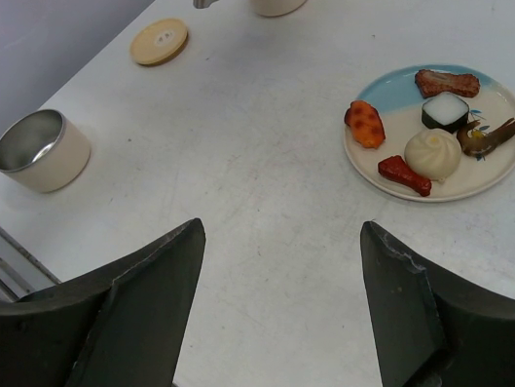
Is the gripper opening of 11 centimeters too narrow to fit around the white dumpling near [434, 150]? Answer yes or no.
no
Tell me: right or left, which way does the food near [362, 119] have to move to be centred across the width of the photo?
left
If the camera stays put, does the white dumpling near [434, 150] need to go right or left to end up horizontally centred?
left
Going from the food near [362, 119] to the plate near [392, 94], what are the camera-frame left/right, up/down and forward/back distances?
4.7 centimeters right, 4.1 centimeters up, 3.9 centimeters forward
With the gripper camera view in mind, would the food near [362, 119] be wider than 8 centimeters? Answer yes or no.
no
